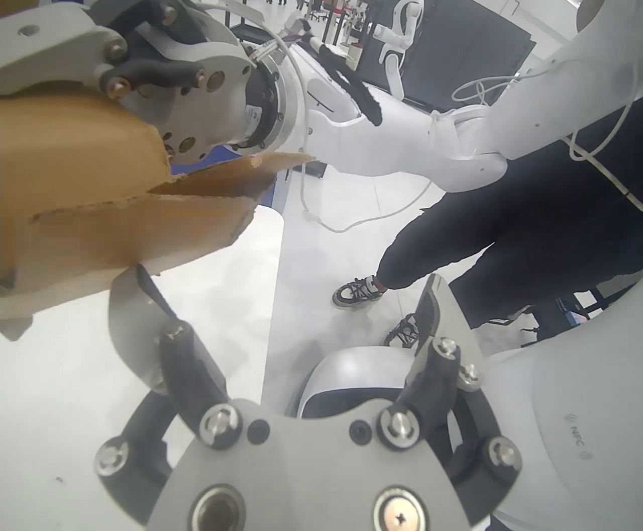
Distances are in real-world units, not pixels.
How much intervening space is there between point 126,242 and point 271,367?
3.450 feet

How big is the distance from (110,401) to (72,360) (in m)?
0.08

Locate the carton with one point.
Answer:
[111,231]

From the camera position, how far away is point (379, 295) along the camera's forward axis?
1.27m

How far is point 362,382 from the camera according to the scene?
0.70m

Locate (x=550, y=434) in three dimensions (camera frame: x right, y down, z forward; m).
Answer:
(0.227, 0.161, 0.204)

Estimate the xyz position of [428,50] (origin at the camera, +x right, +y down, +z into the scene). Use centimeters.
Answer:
(152.0, -280.6, 294.4)

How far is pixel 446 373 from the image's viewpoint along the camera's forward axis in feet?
0.23

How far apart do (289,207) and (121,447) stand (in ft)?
5.49

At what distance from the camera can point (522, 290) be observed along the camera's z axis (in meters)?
0.64

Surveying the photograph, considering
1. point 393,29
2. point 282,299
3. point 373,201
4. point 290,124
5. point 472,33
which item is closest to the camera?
point 290,124

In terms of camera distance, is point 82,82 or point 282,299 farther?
point 282,299

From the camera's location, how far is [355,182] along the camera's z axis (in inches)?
82.03

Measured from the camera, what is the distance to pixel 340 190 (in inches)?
76.74

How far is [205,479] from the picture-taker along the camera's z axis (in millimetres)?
47

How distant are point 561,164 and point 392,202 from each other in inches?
63.66

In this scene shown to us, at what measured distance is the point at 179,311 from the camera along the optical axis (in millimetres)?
375
